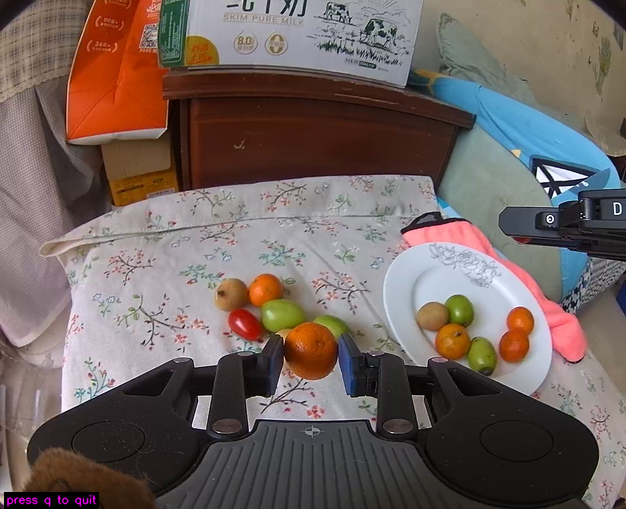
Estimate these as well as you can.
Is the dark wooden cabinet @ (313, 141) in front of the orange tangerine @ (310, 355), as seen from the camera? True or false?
False
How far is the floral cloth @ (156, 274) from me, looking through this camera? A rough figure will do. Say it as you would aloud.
Two hundred sixty millimetres
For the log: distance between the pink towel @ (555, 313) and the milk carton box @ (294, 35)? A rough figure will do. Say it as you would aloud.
Four hundred eighty-eight millimetres
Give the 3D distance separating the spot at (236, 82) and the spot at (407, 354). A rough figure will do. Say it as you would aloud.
Three hundred twenty-seven millimetres
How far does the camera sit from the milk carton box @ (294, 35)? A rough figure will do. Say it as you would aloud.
Two hundred ninety-eight millimetres
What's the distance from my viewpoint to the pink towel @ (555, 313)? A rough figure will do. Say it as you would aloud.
Two hundred sixty-two millimetres
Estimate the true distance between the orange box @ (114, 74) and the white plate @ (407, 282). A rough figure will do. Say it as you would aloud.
Four hundred ninety-six millimetres
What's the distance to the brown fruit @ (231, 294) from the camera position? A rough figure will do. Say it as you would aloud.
Two hundred thirty-three millimetres
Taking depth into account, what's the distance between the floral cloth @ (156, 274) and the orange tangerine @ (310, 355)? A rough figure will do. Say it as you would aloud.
Two hundred millimetres
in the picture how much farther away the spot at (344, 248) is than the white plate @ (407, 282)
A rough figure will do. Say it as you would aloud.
Forty-seven millimetres
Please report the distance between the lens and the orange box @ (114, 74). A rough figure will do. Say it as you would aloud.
Two hundred eighty-three millimetres
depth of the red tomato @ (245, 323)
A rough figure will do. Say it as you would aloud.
Two hundred twenty millimetres
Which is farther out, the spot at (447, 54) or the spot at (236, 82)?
The spot at (447, 54)
